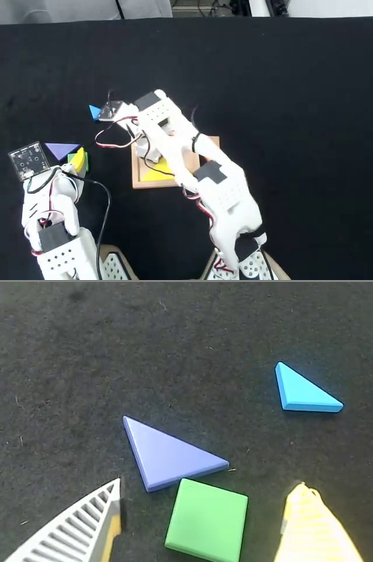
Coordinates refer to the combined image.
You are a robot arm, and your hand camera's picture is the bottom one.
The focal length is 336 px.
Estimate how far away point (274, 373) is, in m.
0.224
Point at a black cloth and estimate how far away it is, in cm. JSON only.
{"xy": [24, 344], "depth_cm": 23.4}
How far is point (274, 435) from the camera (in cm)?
20.0
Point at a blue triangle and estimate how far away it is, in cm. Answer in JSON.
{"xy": [300, 390], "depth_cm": 20.6}
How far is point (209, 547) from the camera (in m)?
0.158
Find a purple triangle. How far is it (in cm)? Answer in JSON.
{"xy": [168, 455], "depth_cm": 18.3}
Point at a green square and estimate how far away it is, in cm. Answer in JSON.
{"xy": [207, 522], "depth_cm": 16.3}
